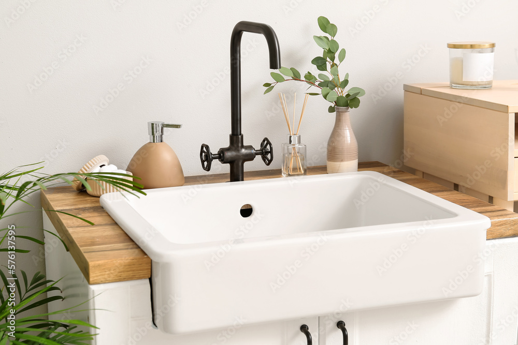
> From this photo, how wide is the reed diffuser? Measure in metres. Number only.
0.05
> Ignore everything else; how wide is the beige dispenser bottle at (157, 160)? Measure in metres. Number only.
0.15
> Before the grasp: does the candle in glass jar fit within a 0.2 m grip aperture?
yep
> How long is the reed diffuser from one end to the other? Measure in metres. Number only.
0.19
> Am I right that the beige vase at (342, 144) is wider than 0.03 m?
yep
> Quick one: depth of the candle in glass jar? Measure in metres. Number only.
1.99
